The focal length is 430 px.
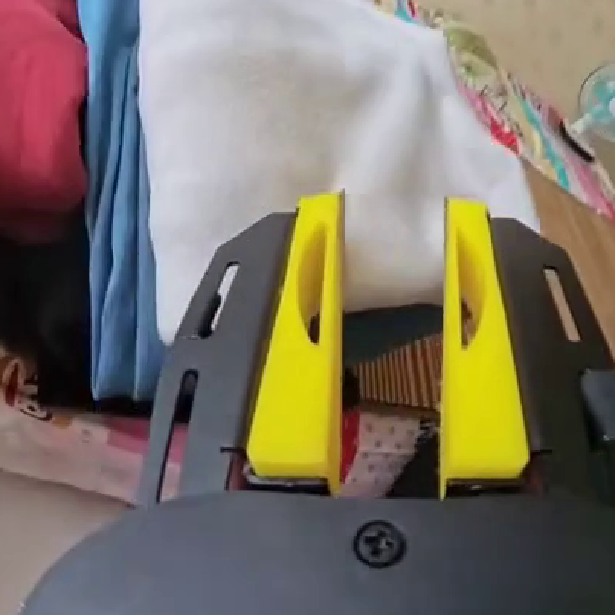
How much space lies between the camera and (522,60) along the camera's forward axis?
237.0 centimetres

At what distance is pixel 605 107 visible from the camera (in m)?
2.152

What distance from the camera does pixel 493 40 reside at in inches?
89.71

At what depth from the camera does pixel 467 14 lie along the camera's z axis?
84.77 inches

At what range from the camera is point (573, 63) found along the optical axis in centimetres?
231.5
